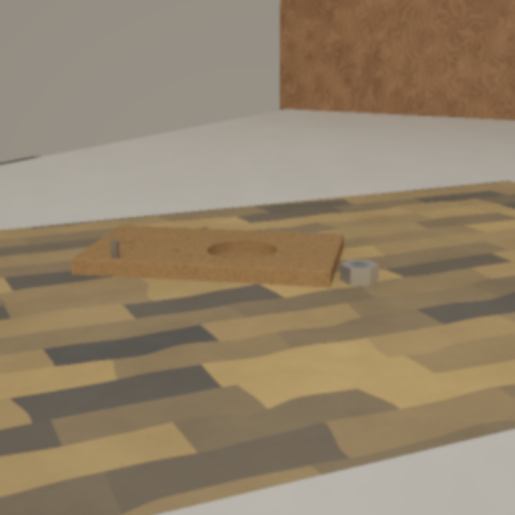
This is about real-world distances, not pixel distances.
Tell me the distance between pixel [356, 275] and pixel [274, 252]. Around 7.0 cm
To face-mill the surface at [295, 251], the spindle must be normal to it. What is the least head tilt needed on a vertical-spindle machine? Around 0°
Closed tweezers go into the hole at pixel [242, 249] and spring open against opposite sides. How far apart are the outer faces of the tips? Around 4.4 cm
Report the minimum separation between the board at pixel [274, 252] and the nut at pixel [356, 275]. Around 0.4 cm
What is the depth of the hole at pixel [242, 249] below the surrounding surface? Around 0.7 cm
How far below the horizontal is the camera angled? Around 16°
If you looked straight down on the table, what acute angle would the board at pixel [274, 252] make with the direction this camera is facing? Around 79°
